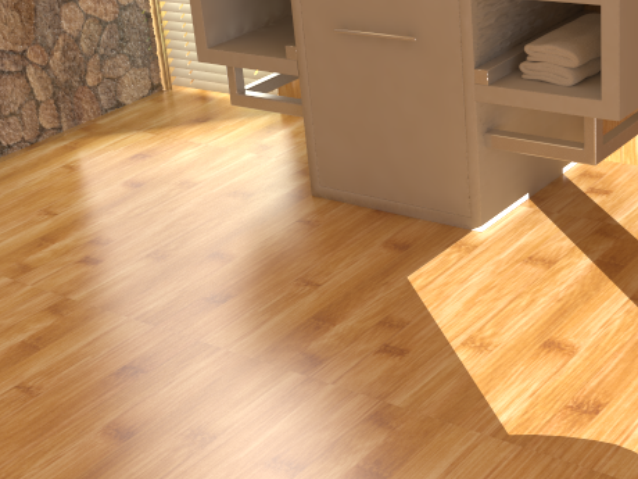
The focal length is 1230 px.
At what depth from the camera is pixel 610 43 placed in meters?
2.34

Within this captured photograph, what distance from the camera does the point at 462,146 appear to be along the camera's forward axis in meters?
2.65

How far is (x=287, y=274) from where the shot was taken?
103 inches

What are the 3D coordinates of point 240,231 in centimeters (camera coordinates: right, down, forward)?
(-18, -2, 285)

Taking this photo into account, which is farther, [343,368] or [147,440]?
[343,368]

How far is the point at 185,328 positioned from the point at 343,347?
0.34 m

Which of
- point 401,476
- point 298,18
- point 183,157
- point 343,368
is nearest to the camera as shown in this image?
point 401,476

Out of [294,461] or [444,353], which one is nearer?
[294,461]

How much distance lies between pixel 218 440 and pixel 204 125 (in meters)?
1.65

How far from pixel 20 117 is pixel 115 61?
1.26 feet

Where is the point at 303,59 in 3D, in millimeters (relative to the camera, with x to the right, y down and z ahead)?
(-37, -418, 2844)

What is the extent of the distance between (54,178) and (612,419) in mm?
1798

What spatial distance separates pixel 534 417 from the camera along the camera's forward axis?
2.04 meters

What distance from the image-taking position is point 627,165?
9.77ft

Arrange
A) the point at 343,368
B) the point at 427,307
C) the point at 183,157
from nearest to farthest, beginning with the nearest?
the point at 343,368, the point at 427,307, the point at 183,157

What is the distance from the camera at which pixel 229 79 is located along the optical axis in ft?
10.0

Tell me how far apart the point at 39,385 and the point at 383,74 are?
1.01 m

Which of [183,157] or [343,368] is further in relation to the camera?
[183,157]

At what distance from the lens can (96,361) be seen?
2.35m

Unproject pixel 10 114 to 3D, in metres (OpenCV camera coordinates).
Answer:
(-0.86, -0.35, 3.44)

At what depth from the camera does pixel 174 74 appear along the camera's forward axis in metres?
3.87

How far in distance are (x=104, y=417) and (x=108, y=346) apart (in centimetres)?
26

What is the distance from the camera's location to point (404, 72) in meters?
2.67
